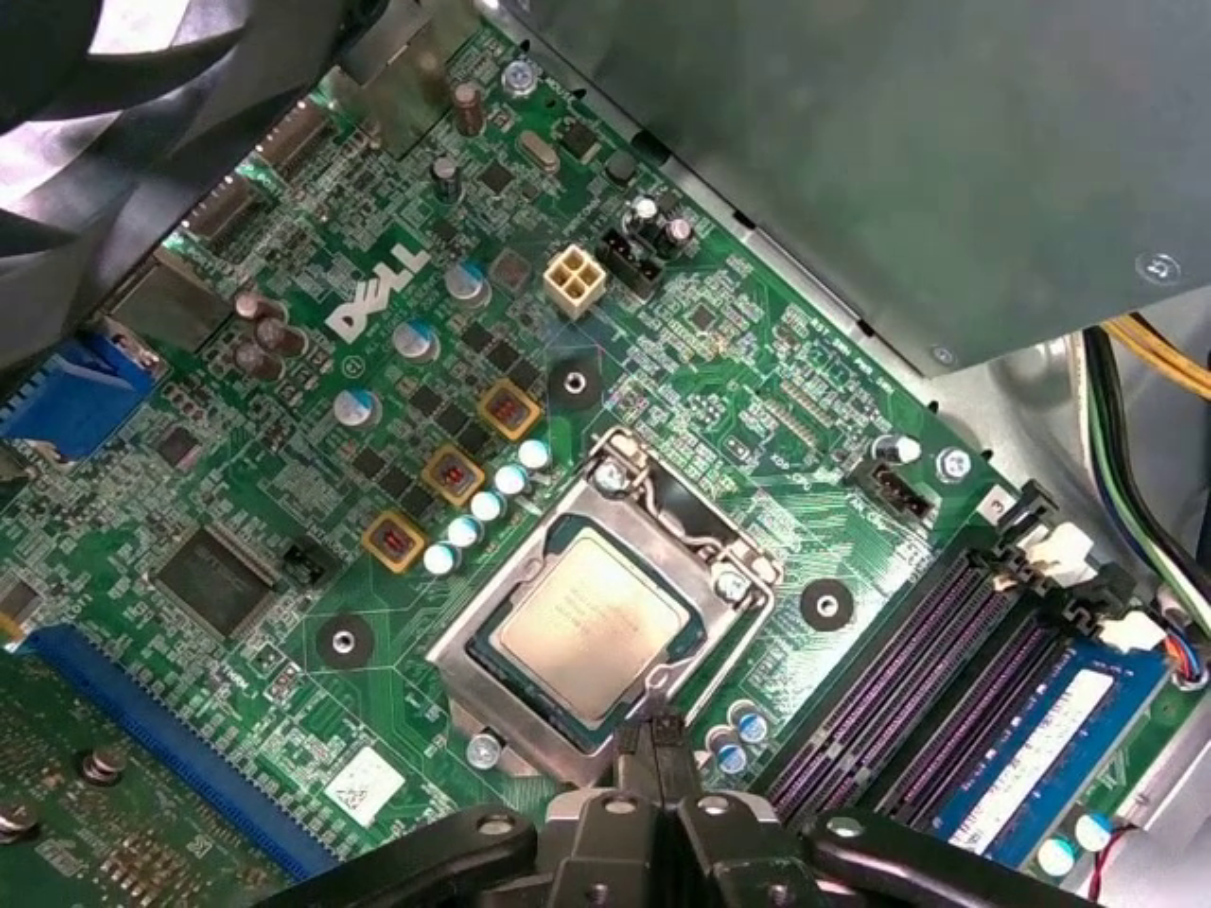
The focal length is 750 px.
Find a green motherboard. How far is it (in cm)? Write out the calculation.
Position in the image: (237, 477)
Edge pixels: (234, 765), (718, 223)
Size in the image = sqrt((718 - 234)^2 + (765 - 223)^2) = 727 px
True size: about 15.9 cm
Depth = focal length * true size / size in the image = 750 * 15.9 / 727 = 16.4 cm
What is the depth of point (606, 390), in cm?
16.7
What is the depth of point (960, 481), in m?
0.171
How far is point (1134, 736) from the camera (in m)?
0.166
